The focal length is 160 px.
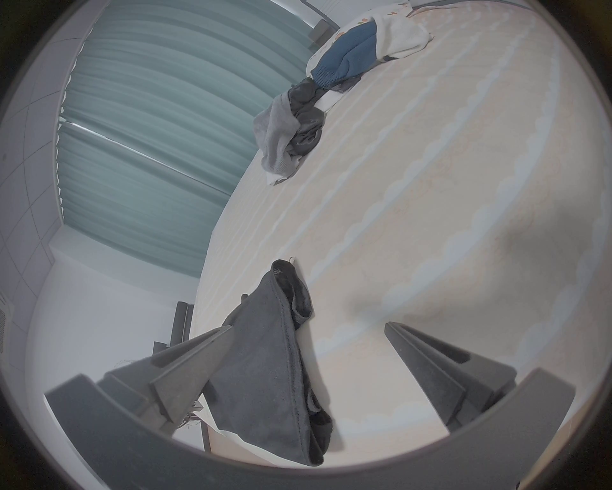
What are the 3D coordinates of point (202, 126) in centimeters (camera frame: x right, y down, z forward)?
(-86.6, -99.8, 105.5)

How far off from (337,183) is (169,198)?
1934 millimetres

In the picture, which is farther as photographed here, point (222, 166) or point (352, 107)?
point (222, 166)

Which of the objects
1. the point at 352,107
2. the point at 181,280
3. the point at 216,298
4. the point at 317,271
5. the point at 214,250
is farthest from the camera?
the point at 181,280

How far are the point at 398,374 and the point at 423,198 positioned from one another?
0.434 ft

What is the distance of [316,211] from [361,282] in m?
0.12

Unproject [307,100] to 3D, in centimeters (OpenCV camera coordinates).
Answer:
(0.4, -35.8, 32.5)

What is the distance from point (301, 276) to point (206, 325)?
569mm

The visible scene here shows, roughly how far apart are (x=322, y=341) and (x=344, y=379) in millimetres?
41

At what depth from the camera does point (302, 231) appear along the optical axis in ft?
0.77

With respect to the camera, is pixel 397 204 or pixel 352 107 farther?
pixel 352 107

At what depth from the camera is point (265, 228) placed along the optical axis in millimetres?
351

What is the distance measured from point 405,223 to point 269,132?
0.31 metres

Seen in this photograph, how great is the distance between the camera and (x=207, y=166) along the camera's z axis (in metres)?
1.31

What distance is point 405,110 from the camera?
0.492ft

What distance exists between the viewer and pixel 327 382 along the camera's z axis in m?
0.12

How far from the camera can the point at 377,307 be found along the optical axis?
0.385 feet

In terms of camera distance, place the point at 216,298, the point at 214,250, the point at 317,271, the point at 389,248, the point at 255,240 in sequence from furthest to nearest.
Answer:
the point at 214,250
the point at 216,298
the point at 255,240
the point at 317,271
the point at 389,248

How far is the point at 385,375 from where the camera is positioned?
90mm

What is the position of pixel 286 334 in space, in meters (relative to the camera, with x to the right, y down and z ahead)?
(-0.021, 0.092, 0.160)

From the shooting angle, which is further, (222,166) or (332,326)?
(222,166)

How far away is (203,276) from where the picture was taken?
0.98 meters

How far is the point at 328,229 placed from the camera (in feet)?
0.63
